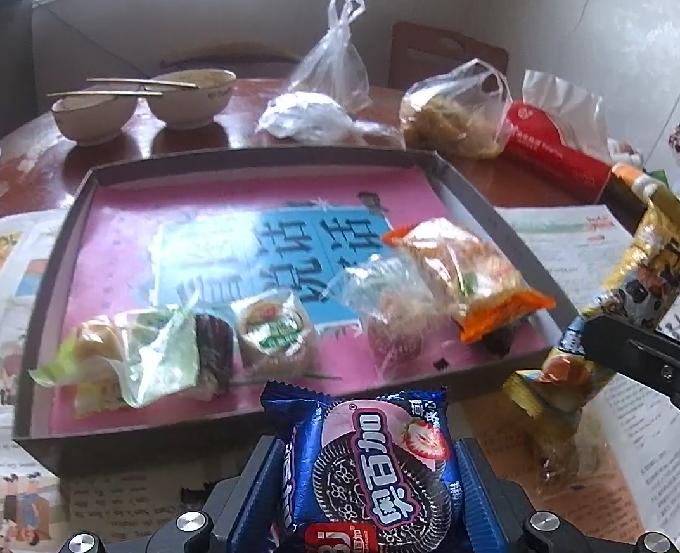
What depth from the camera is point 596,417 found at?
0.662 ft

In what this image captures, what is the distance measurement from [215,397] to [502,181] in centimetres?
42.1

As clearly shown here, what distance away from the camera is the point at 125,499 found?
13.3cm

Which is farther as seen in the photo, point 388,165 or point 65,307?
point 388,165

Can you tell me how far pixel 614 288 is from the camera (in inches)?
4.93

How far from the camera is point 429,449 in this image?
0.348 feet

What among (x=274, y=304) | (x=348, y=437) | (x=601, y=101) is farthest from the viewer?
(x=601, y=101)

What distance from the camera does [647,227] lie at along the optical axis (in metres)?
0.118

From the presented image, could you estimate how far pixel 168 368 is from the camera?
14.4 cm

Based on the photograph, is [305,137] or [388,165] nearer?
[388,165]

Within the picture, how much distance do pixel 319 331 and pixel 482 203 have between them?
18.0cm

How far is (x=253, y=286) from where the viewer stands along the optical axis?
227 mm

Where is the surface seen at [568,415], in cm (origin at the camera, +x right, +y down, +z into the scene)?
(9.8, 5.6, 13.9)

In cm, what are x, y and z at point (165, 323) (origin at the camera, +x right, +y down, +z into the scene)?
(-8.9, 2.1, 18.4)

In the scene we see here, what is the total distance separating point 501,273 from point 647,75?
0.974 metres

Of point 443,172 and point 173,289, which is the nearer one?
point 173,289

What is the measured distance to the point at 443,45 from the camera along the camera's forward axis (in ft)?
3.547

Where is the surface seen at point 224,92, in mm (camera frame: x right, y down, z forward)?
(-137, -221, 413)

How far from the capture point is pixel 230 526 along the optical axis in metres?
0.069

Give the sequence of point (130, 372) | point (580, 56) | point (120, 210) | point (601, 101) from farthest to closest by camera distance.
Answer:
point (580, 56) → point (601, 101) → point (120, 210) → point (130, 372)

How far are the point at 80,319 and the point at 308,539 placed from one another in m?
0.182

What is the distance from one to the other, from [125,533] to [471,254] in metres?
0.212

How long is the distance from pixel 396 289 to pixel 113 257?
0.598 feet
